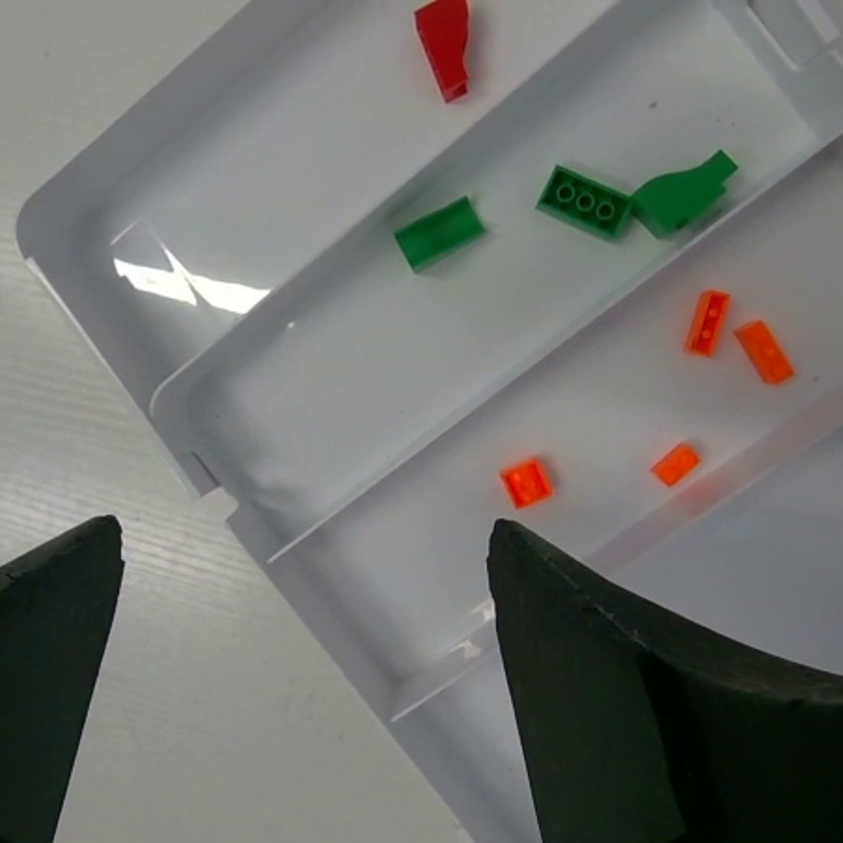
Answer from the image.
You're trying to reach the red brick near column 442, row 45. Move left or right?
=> For the red brick near column 442, row 45, it's right.
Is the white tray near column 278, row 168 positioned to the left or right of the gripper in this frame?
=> Looks like left.
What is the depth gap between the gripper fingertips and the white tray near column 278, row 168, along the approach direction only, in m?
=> Something like 0.199 m.
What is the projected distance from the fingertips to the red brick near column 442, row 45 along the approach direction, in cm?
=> Roughly 20.8 cm ahead of the tips.
